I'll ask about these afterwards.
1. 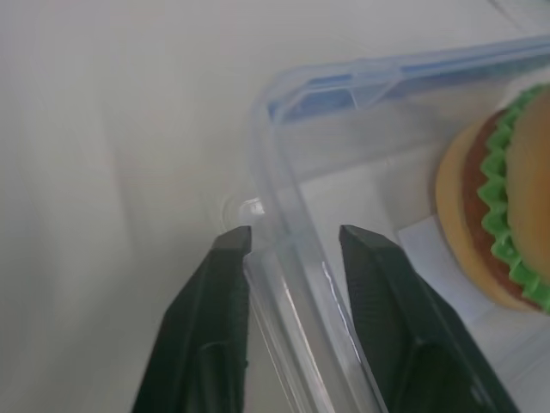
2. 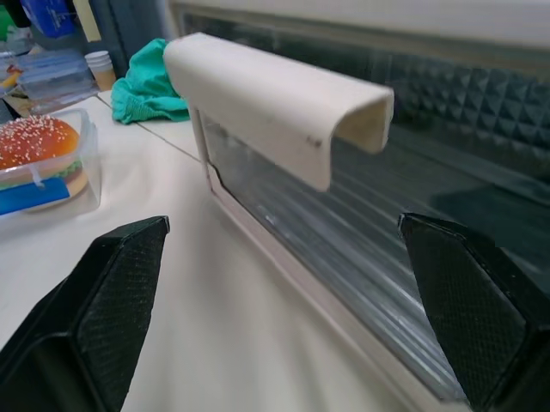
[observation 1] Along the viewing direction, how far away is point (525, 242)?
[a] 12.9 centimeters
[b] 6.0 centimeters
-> a
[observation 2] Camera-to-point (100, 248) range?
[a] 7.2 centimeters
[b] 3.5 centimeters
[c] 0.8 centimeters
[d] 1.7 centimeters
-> a
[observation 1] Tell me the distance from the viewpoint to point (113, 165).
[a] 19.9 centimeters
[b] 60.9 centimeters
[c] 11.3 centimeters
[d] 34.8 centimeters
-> c
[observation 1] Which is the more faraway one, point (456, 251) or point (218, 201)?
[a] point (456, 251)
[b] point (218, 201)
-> a
